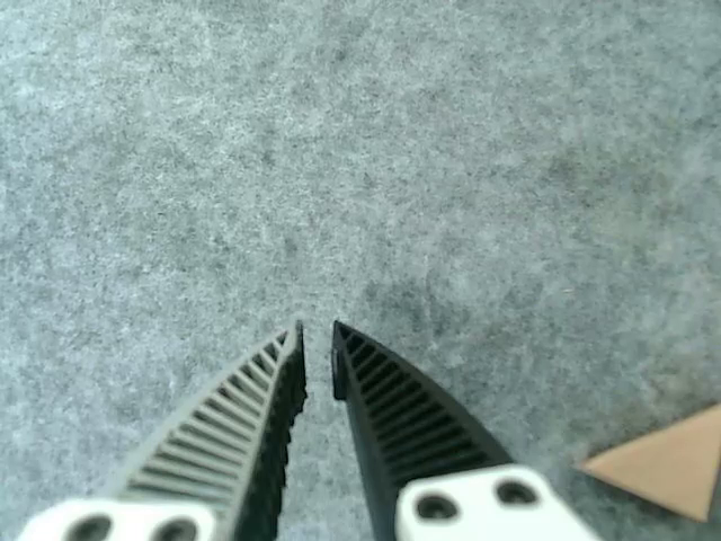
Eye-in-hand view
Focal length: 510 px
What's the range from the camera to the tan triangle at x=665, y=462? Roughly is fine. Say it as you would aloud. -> five inches
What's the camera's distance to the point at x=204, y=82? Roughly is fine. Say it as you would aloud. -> seven inches
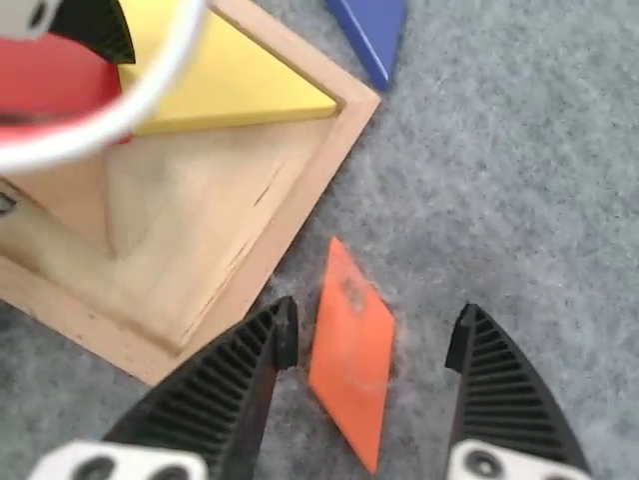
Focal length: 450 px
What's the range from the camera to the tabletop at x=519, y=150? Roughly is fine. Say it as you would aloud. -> seven inches
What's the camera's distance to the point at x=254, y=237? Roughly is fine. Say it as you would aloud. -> six inches
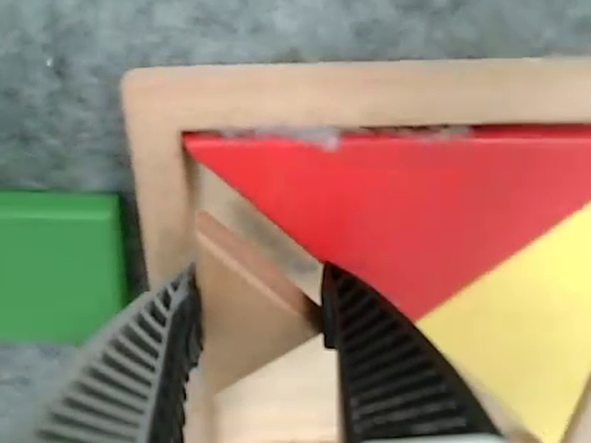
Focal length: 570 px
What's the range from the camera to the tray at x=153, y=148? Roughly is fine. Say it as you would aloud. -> five inches
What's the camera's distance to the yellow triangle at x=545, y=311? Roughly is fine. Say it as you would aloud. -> six inches
